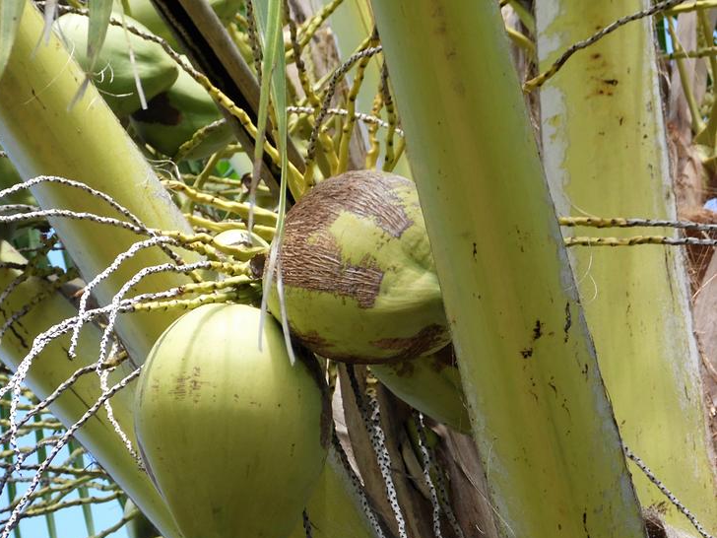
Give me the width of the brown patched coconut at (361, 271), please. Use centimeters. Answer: 18 centimeters
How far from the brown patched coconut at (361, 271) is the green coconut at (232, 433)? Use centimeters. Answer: 19 centimeters
